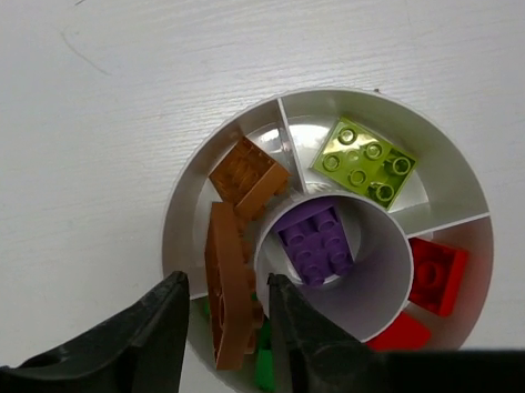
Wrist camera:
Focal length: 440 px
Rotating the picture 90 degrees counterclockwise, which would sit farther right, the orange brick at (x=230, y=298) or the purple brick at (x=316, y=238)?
the orange brick

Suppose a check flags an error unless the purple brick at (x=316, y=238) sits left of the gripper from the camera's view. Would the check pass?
no

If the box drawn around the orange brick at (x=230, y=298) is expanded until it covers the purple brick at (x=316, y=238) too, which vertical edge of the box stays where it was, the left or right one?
left

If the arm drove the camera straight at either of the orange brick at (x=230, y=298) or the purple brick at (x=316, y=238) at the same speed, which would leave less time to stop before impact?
the orange brick

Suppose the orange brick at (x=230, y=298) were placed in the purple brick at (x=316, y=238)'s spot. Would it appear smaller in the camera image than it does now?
yes

